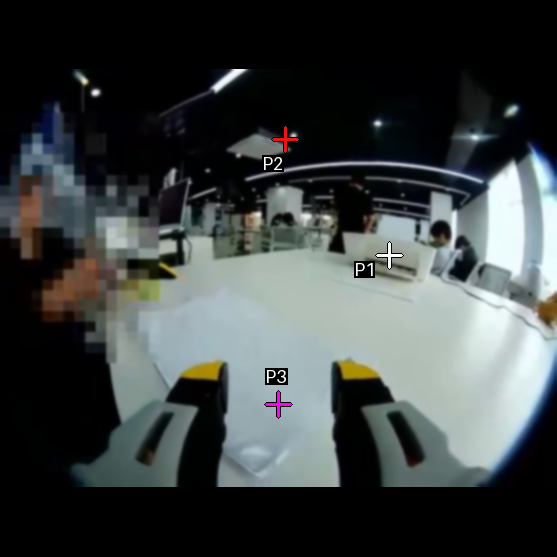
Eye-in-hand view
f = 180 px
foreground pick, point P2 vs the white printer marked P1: The white printer marked P1
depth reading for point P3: 14 cm
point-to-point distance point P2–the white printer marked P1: 335 cm
